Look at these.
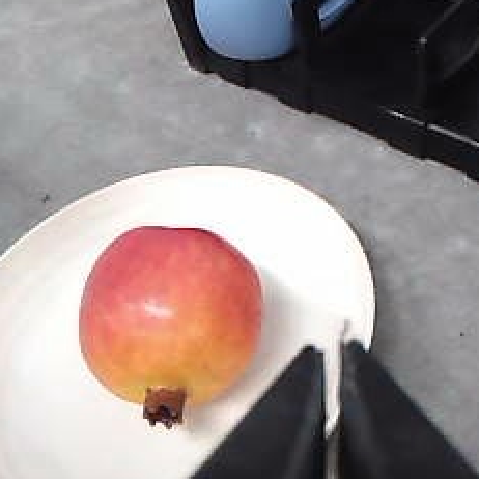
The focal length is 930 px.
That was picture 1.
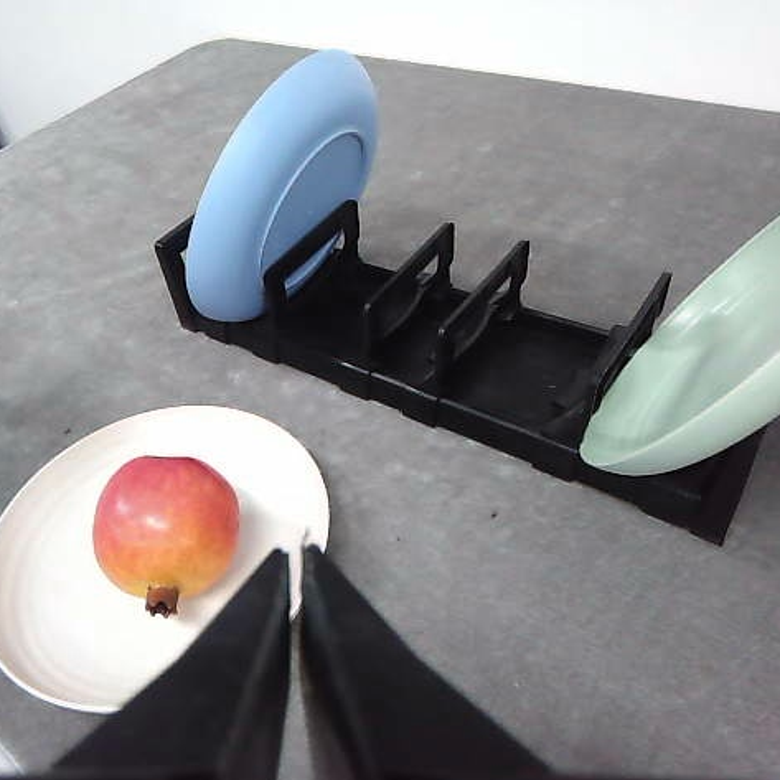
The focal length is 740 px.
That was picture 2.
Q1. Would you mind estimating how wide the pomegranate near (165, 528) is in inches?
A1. ~3.1 inches

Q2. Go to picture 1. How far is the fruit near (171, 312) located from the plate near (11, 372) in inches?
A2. ~4.1 inches

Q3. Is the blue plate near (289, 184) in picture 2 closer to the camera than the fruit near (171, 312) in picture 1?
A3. no

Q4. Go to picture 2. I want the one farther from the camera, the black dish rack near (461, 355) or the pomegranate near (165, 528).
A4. the black dish rack

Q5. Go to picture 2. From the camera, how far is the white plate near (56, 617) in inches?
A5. ~16.3 inches

